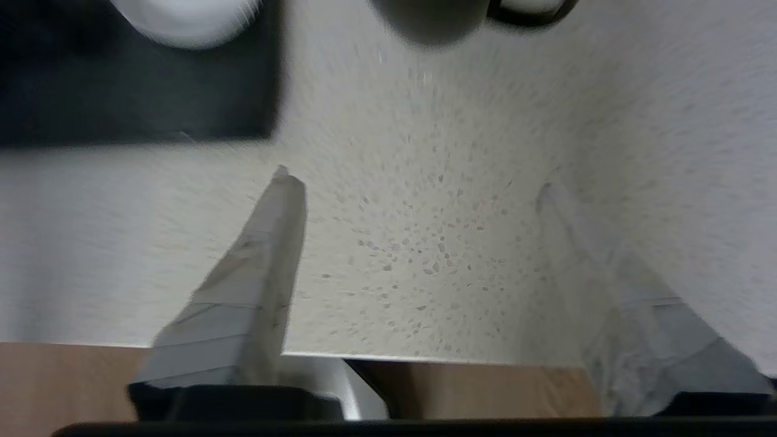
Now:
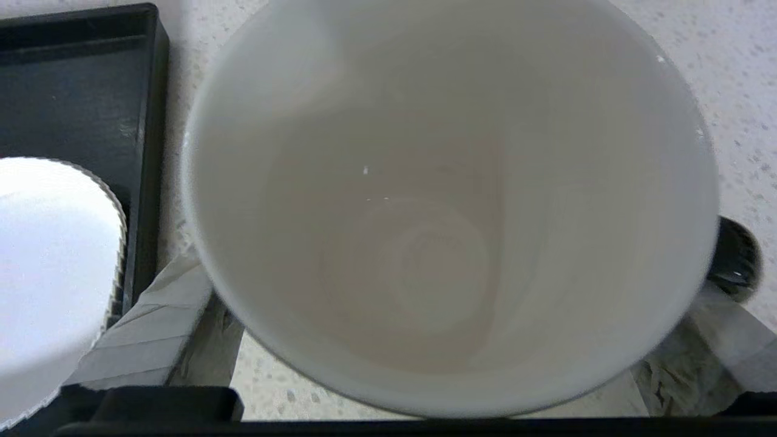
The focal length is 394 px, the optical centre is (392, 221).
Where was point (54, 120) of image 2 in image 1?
out of view
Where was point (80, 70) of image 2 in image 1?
out of view
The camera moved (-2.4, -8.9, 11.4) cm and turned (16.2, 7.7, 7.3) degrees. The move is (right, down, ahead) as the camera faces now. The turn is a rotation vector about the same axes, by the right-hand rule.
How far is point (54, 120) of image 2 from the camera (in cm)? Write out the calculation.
In image 1: out of view, so can't triangulate
Estimated depth ~ 21.7 cm
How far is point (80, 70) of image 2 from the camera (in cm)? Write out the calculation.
In image 1: out of view, so can't triangulate
Estimated depth ~ 21.9 cm
